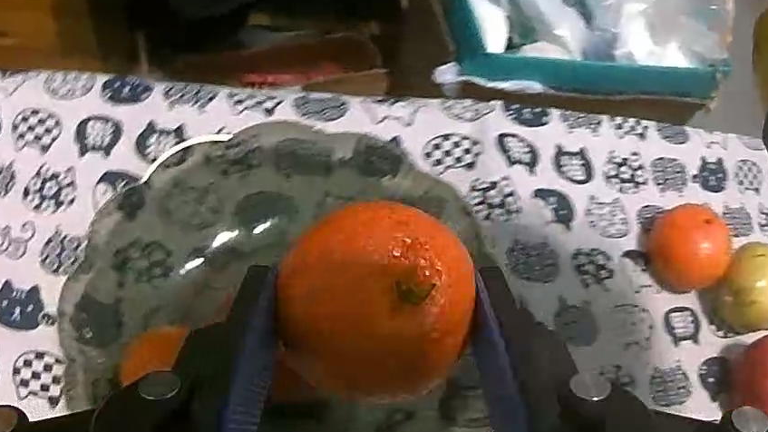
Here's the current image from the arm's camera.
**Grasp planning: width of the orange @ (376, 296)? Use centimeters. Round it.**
That'd be about 4 centimeters.

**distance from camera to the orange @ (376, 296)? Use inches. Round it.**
The orange @ (376, 296) sits about 4 inches away.

